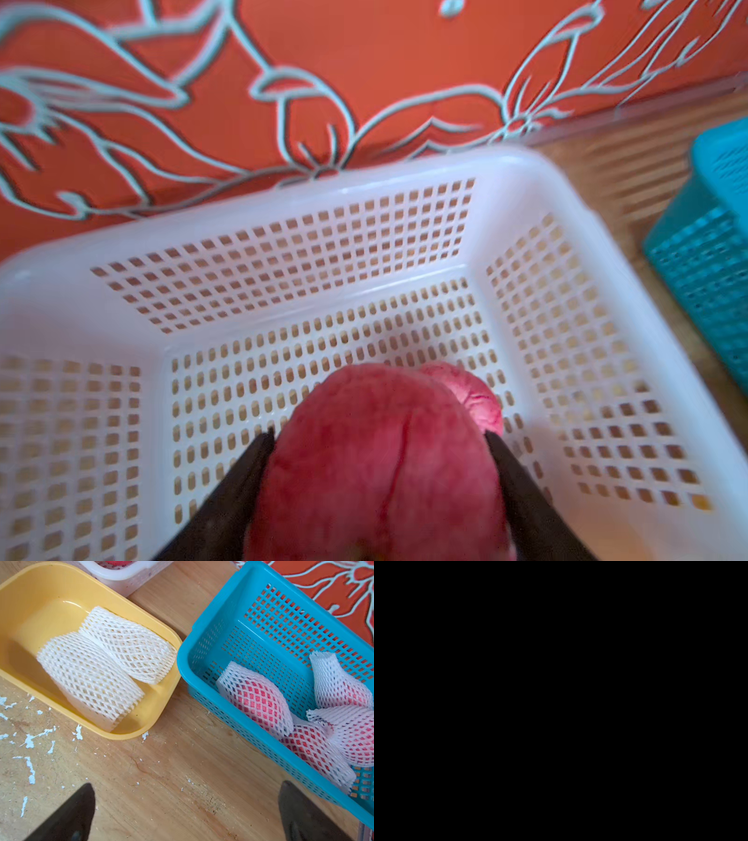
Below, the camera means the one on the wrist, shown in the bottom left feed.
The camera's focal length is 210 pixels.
Prompt: How far sideways must you move the gripper to be aligned with the netted apples located at 254,700? No need to be exact. Spell it out.
Response: Nine centimetres to the right

Prompt: Guess how far the netted apples located at 254,700 is from the lens. No need to be exact. Spell it out.
Response: Twenty-eight centimetres

